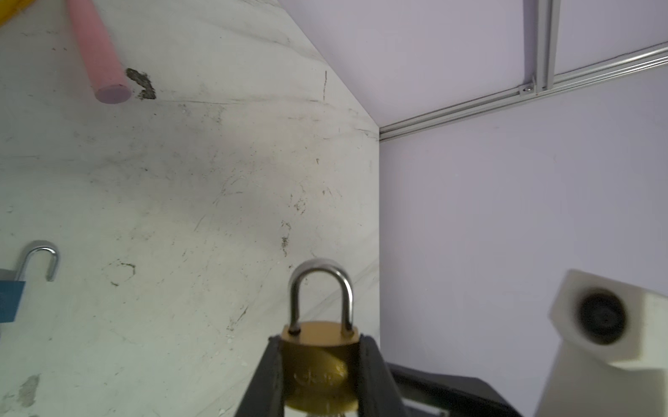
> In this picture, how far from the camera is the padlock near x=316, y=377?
8.0 centimetres
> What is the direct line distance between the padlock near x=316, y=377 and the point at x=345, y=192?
53.1 centimetres
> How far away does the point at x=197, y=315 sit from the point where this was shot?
29.9 centimetres
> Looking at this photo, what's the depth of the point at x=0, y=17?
18.4 centimetres
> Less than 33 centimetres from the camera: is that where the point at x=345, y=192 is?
no
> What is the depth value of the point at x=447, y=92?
71.0 centimetres
